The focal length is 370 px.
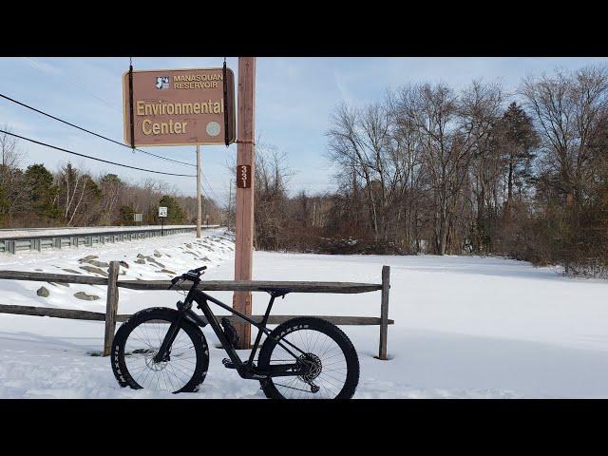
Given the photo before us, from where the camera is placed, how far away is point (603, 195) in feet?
44.3

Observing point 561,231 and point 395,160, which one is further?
point 395,160

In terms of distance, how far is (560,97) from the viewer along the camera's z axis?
32.2 meters

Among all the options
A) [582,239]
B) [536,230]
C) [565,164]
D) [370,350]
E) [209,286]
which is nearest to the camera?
[209,286]

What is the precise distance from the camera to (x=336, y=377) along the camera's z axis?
358cm

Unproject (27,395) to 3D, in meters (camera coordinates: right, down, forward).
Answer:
(-2.44, 1.48, 3.30)

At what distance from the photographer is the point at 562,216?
14.9 m

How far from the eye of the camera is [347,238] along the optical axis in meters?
32.9

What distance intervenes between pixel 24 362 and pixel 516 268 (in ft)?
64.9

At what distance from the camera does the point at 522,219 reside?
20250 millimetres

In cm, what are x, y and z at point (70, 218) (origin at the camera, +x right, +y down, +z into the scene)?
(-3474, -149, 5566)

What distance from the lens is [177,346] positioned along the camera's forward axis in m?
3.53

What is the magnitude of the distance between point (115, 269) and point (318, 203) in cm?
3729

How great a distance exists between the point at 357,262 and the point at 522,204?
10959mm

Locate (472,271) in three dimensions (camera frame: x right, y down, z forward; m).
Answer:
(7.63, 1.96, 16.91)

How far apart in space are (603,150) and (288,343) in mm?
33556

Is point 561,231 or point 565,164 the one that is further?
point 565,164

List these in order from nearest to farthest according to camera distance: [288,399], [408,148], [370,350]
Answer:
1. [288,399]
2. [370,350]
3. [408,148]

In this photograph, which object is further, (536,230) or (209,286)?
(536,230)

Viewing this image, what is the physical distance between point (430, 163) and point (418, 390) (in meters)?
33.1

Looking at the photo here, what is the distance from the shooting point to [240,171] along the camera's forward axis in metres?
4.88

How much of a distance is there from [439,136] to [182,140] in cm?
3308

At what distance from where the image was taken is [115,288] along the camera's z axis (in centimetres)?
466
